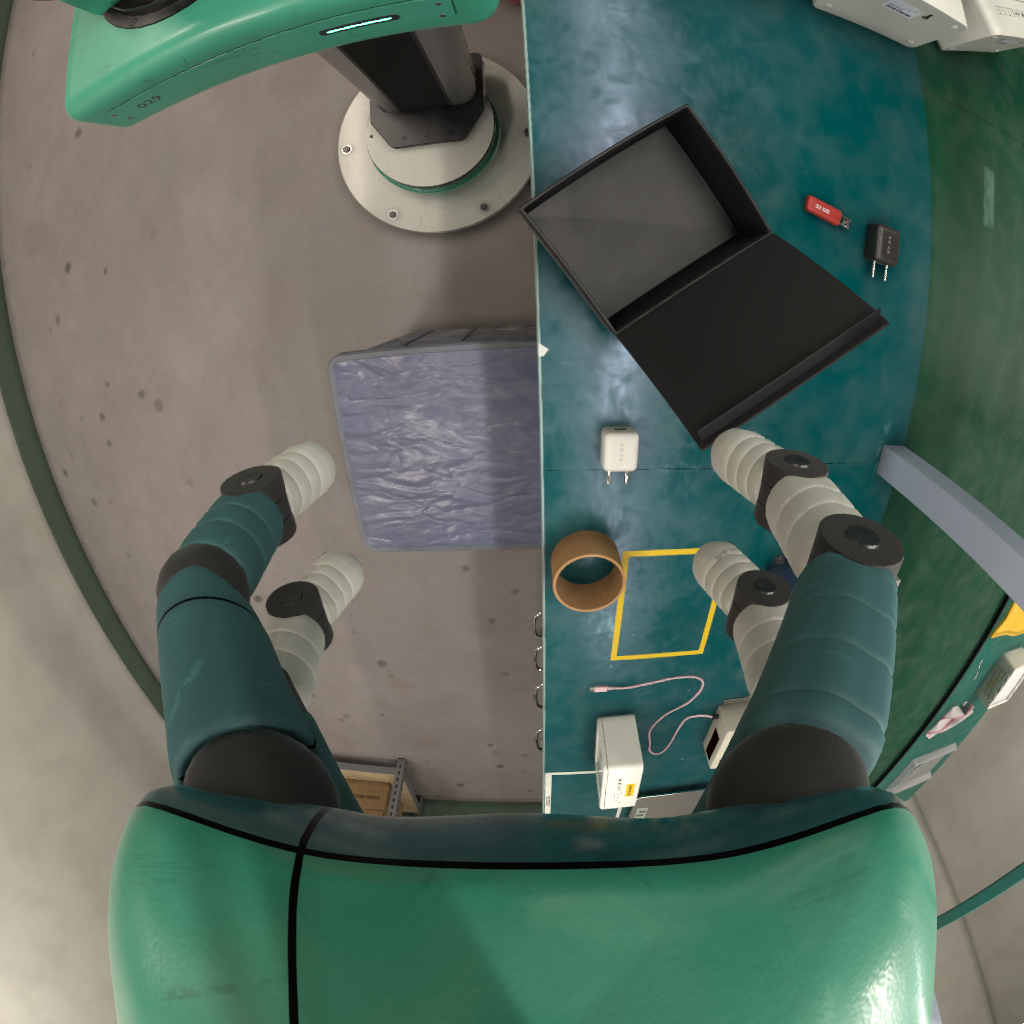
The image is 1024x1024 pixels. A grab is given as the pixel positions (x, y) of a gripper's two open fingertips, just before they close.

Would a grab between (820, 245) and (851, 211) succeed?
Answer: No

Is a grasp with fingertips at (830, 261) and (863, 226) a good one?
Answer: No

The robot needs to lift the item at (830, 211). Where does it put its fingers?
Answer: [[823, 231], [830, 195]]

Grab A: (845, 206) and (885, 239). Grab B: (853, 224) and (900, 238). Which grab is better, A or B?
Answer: B

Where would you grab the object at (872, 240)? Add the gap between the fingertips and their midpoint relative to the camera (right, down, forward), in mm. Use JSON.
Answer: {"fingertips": [[866, 215], [884, 286]], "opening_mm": 83, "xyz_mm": [394, -282, 363]}

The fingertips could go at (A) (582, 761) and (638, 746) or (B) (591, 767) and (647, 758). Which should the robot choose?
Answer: B

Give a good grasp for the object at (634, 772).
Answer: [[593, 774], [646, 758]]

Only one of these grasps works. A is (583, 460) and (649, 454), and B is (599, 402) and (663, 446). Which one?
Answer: A

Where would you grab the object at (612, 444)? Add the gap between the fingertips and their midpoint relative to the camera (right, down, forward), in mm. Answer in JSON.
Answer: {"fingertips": [[591, 448], [644, 446]], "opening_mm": 57, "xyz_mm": [110, -68, 493]}

